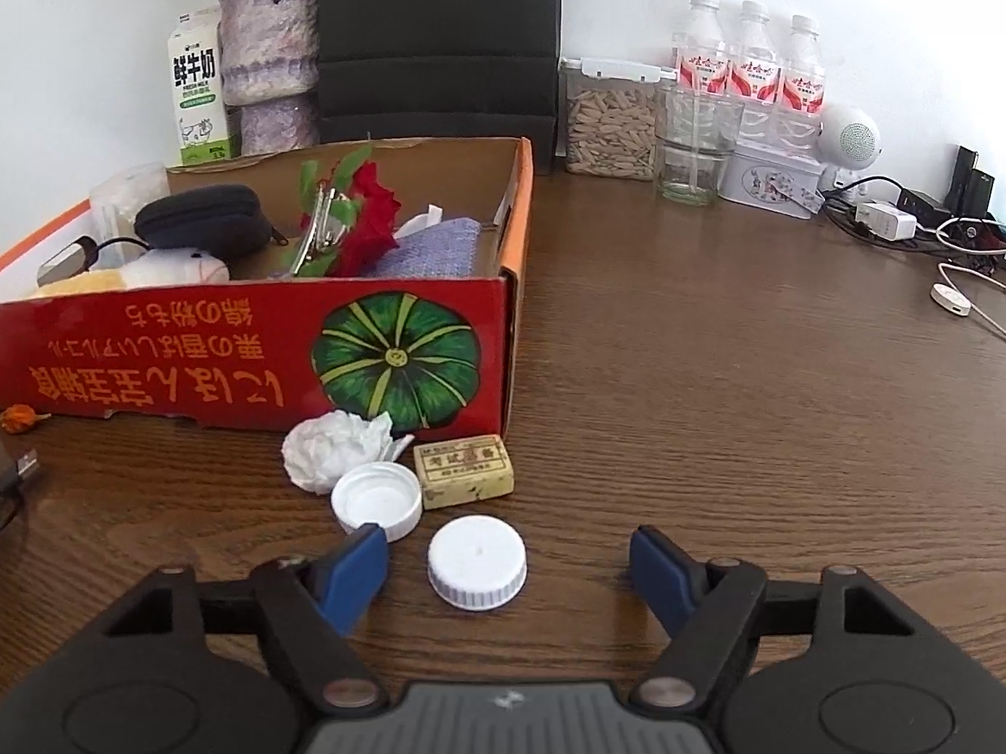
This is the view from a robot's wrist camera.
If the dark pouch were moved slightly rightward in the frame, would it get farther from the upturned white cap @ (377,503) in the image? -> no
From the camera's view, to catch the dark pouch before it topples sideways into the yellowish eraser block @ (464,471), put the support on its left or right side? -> right
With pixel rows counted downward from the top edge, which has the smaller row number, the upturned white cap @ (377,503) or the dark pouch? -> the dark pouch
